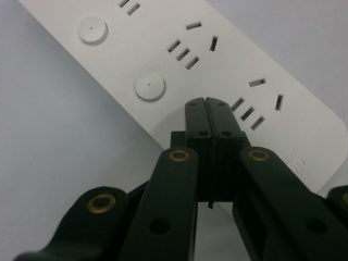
Input: Please tell me the depth of the strip at pixel <187, 65> as seen from the camera. Give it in centimeters.
Output: about 11.5 cm
Input: Find the depth of the round button at pixel <149, 86>. Give it in centimeters.
Output: about 11.4 cm
Input: Determine whether the spot at <320, 140> is located at a distance greater than 6.1 cm from the camera. Answer yes or no.
Output: yes
Input: What's the distance to the spot at <337, 163> from the camera position, in centimeters?
Output: about 10.0 cm
Input: what's the real distance the strip at pixel <187, 65> to the round button at pixel <149, 86>
Give it in centimeters.
Output: about 2.1 cm
Input: I'd like the distance from the camera to the spot at <193, 74>. Give it in centimeters.
Output: about 11.4 cm
